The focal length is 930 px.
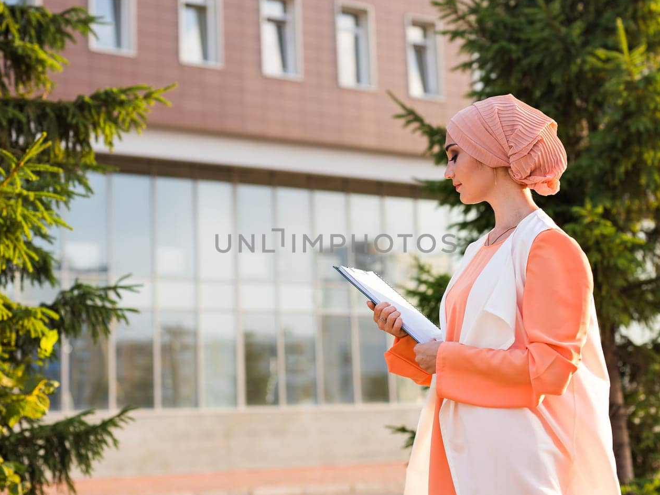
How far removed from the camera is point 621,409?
7168mm

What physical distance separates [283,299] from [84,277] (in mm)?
4830

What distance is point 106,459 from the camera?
1903 centimetres

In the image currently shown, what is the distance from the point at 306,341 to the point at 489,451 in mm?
19996

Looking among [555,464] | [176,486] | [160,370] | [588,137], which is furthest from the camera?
[160,370]

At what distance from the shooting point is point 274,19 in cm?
2150

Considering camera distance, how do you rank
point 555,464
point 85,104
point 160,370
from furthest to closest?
point 160,370
point 85,104
point 555,464

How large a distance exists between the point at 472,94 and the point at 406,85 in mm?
15136

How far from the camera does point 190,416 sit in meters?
20.3

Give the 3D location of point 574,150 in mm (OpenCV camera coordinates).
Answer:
(2048, -811, 7794)

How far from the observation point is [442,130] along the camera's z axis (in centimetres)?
770

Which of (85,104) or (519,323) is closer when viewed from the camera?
(519,323)

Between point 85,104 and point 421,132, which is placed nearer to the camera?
point 85,104

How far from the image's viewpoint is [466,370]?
7.73ft

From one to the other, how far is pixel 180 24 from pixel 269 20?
2367 millimetres

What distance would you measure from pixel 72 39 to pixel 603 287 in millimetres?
4138

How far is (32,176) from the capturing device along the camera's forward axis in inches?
167

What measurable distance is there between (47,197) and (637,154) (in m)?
4.20

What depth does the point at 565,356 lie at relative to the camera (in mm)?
2244

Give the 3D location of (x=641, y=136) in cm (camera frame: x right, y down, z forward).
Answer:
(224, -80, 669)

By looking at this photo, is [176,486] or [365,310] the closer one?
[176,486]

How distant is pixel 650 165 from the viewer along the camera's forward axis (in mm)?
6647

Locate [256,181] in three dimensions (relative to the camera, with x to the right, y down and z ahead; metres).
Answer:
(-1.72, -1.55, 21.79)
